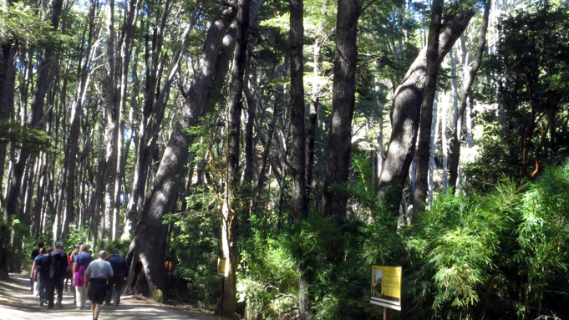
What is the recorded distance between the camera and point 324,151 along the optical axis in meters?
32.7

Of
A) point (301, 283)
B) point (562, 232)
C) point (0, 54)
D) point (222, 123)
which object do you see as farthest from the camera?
point (0, 54)

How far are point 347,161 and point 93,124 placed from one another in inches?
1106

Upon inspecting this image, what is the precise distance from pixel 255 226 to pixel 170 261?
9242 millimetres

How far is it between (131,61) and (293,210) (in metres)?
27.5

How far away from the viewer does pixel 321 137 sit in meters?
27.8

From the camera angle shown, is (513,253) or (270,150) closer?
(513,253)

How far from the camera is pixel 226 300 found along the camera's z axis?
11532mm

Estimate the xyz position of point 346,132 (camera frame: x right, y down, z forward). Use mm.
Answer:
(1287, -573, 10109)

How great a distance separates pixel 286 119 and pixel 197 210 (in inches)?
579

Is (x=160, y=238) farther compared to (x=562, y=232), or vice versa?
(x=160, y=238)

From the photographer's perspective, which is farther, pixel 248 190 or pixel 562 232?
pixel 248 190

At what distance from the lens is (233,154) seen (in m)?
9.97

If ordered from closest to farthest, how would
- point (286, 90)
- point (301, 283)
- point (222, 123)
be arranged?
point (301, 283) < point (222, 123) < point (286, 90)

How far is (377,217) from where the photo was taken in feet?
23.4

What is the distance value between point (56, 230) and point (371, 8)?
31.6 meters

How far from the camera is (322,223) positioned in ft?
26.3

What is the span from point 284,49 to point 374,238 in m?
14.7

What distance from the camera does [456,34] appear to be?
1243cm

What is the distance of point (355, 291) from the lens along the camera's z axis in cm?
699

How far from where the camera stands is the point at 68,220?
2733 centimetres

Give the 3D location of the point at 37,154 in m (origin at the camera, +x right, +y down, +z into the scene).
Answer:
(-8.17, -0.19, 16.38)

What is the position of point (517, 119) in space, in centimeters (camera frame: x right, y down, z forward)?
(784, -138, 1618)
